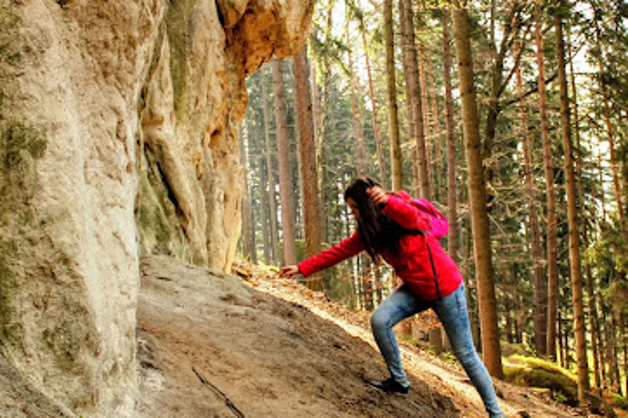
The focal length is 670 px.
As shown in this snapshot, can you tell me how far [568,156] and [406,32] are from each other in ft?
22.0

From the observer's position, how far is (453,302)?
5.50 m

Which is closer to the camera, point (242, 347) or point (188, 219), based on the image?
point (242, 347)

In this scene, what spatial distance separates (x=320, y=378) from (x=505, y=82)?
34.5ft

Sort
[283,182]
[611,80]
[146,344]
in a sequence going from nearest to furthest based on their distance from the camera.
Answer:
[146,344]
[611,80]
[283,182]

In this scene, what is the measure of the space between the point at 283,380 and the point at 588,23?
10.7 meters

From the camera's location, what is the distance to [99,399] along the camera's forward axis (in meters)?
3.82

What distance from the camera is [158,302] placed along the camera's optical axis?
6.35 m

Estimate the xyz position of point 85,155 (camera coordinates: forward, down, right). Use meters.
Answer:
(4.26, -0.34, -1.44)

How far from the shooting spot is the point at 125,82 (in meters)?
4.83

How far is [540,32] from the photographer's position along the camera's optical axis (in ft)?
49.1

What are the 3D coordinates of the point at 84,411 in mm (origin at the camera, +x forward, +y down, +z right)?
(3685, 1102, -1247)

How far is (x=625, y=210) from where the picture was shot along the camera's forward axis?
23.3 m

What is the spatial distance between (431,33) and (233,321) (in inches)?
691

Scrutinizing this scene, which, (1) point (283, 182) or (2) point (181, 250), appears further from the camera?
(1) point (283, 182)

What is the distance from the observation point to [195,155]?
971 centimetres

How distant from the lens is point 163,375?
186 inches

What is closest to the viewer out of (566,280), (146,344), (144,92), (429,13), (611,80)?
(146,344)

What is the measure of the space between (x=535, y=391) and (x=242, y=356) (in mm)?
8558

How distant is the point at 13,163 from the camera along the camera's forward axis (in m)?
3.64

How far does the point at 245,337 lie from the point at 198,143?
4489 mm

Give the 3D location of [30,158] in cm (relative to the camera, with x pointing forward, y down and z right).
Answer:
(369, -28, -155)
